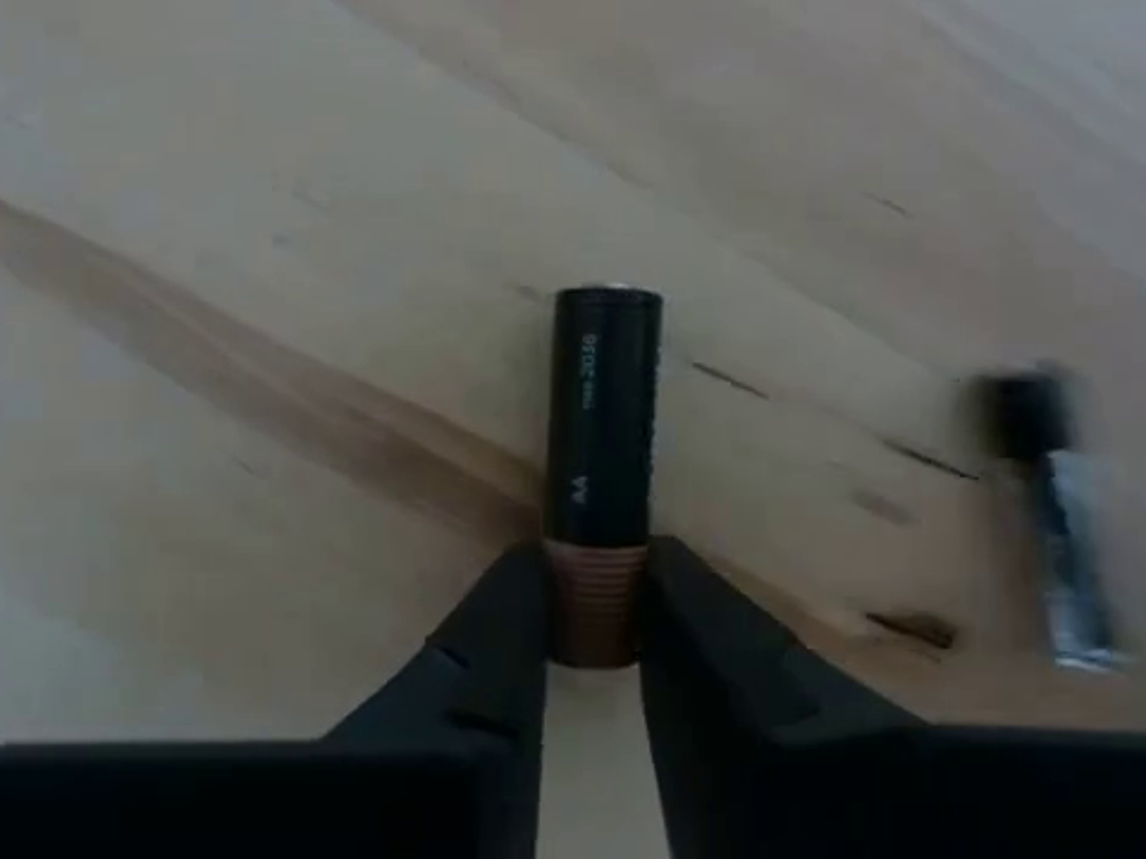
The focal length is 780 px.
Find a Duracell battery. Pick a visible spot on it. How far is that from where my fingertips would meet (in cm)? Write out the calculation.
Where the fingertips would meet: at (583, 565), depth ≈ 10.9 cm
Duracell battery: at (605, 313), depth ≈ 9.6 cm
Forward = object depth - fingertip depth = 9.6 - 10.9 = -1.3 cm
Right of the fingertips ≈ 0.1 cm
Down from the fingertips ≈ -3.3 cm
Straight-line distance = sqrt(forward^2 + right^2 + down^2) = sqrt((-1.3)^2 + 0.1^2 + (-3.3)^2) = 3.5 cm
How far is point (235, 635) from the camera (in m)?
0.11
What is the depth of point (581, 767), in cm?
11.4
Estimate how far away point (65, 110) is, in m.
0.10
